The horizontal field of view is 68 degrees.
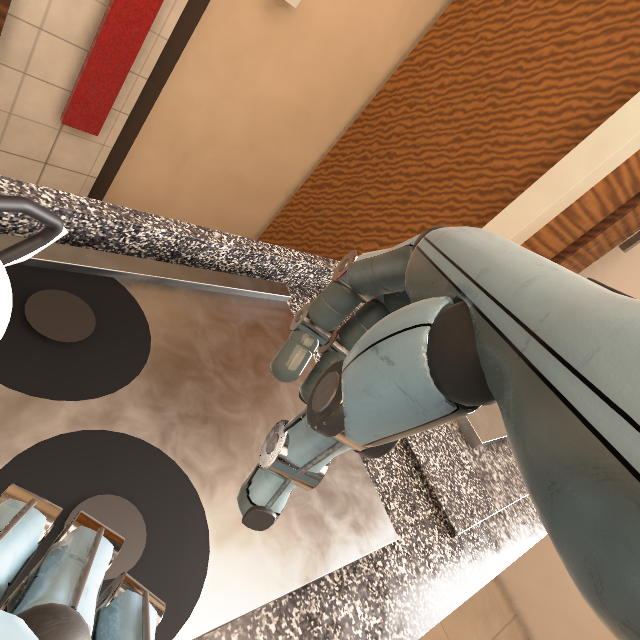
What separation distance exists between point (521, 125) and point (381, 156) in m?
0.605

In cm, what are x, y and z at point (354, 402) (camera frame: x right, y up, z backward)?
(0.9, -2.2, -12.6)

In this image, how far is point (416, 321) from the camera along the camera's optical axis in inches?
4.37

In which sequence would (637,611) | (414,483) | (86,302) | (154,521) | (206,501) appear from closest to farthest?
(637,611)
(154,521)
(206,501)
(86,302)
(414,483)

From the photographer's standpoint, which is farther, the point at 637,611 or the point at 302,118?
the point at 302,118

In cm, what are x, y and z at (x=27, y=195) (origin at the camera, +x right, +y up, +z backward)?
(-42.0, 17.9, -68.3)

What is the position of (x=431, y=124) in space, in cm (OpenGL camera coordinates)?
(45.5, 79.8, -194.2)

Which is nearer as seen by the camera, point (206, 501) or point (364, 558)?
point (206, 501)

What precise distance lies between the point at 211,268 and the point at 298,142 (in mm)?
1485

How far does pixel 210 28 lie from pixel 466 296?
191.2 centimetres

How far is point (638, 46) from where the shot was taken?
146.8cm

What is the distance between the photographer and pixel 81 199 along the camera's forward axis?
0.749 metres

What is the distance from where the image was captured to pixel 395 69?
2142 millimetres

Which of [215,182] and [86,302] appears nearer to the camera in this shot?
[86,302]

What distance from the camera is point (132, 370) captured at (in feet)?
2.223

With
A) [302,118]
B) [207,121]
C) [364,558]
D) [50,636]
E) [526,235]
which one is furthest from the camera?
[302,118]

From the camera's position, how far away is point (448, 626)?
81.79 inches

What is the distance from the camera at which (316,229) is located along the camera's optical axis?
2338 mm

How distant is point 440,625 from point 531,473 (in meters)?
2.414

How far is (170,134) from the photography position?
1.946 metres

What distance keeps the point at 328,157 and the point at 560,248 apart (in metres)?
1.132

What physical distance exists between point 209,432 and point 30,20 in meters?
1.370

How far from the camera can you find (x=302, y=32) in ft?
5.976
